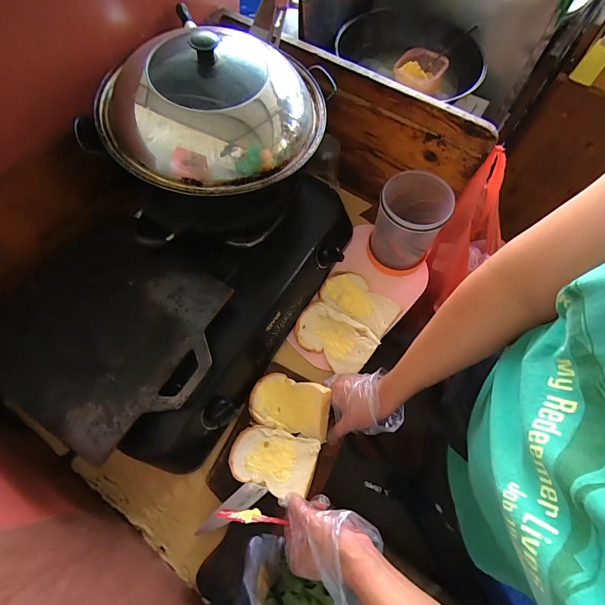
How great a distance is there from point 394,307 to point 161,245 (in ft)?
1.434

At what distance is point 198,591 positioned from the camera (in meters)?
0.509

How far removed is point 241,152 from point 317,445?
0.452 m

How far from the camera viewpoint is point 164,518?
549mm

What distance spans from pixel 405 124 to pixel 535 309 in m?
0.416

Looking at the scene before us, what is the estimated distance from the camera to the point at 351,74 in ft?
1.938

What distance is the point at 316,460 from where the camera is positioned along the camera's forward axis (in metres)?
0.512

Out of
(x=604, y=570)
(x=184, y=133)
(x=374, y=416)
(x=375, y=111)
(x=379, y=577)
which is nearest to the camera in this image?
(x=604, y=570)

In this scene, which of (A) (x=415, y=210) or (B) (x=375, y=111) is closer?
(B) (x=375, y=111)

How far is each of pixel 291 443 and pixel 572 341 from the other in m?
0.408

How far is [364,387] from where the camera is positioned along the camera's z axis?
1.690ft

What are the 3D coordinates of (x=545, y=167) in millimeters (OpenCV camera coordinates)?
(756, -420, 1050)

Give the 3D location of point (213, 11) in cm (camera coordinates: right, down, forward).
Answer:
(-18.5, -60.7, 70.3)

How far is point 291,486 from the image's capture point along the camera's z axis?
0.491 metres

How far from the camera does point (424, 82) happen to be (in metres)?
0.745

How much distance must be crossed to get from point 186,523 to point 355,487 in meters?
0.855

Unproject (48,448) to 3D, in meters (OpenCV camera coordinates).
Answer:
(-0.430, 0.247, 0.570)

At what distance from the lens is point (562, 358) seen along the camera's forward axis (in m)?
0.272

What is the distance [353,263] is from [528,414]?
0.473 m

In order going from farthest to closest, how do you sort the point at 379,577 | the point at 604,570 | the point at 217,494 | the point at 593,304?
1. the point at 217,494
2. the point at 379,577
3. the point at 593,304
4. the point at 604,570

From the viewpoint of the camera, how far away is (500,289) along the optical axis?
345mm

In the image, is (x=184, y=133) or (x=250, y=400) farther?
(x=250, y=400)

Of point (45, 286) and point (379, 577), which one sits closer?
point (379, 577)
